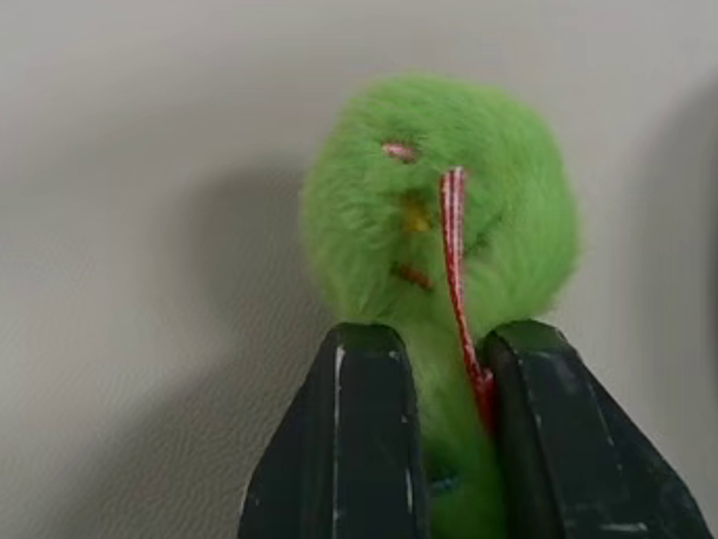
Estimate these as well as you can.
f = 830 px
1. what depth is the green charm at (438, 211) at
0.09 m.
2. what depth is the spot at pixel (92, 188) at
0.12 m.
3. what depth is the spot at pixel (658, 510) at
0.07 m.
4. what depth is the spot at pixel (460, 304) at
0.09 m.
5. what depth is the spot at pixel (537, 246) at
0.10 m.
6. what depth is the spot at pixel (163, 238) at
0.11 m.
